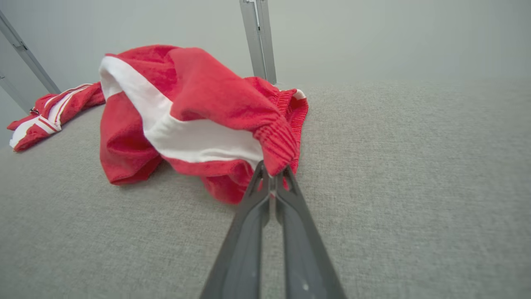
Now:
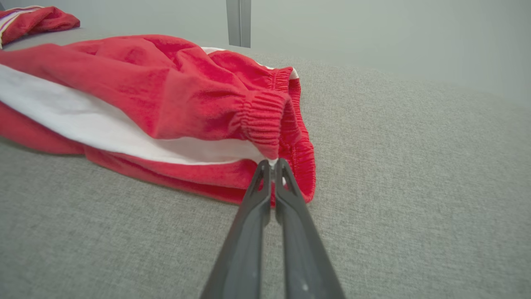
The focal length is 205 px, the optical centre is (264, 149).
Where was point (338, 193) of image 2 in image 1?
[459, 255]
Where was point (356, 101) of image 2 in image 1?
[428, 126]
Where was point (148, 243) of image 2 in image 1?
out of view
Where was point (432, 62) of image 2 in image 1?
[477, 55]
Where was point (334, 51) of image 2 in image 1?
[364, 66]
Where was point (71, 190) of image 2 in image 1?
[152, 287]
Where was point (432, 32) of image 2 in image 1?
[470, 25]
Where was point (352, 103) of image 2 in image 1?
[425, 129]
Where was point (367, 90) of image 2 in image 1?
[434, 109]
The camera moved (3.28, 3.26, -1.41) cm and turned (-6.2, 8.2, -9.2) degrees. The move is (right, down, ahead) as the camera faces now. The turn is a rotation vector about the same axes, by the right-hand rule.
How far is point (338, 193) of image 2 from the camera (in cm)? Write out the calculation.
Same point in image 1: (459, 255)
Lens distortion: too large to triangulate
Depth by eye ≈ 15.2 cm
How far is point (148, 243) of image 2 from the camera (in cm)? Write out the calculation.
Same point in image 1: out of view, so can't triangulate
Depth by eye ≈ 12.2 cm
